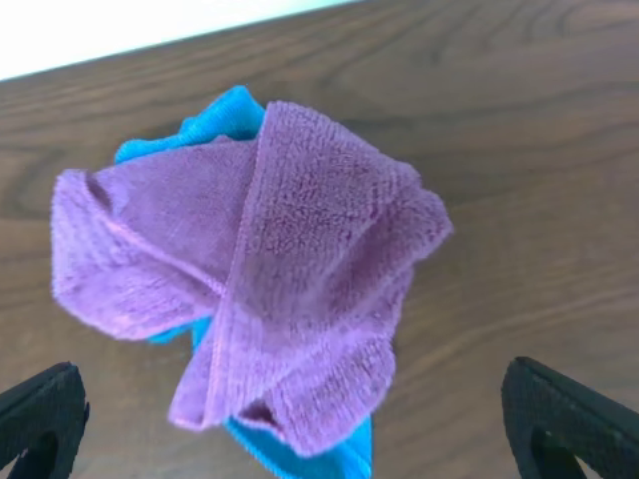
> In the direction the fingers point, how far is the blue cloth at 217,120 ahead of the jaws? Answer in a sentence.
The forward offset of the blue cloth at 217,120 from the gripper's fingertips along the gripper's axis is 14 cm.
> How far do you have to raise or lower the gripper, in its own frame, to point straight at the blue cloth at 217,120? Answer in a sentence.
The up/down move of the end effector in its own frame that lines it up with the blue cloth at 217,120 is 4 cm up.
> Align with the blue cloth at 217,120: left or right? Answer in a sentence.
Measured against the claw, the blue cloth at 217,120 lies left.
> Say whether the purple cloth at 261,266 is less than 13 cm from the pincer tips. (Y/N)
Y
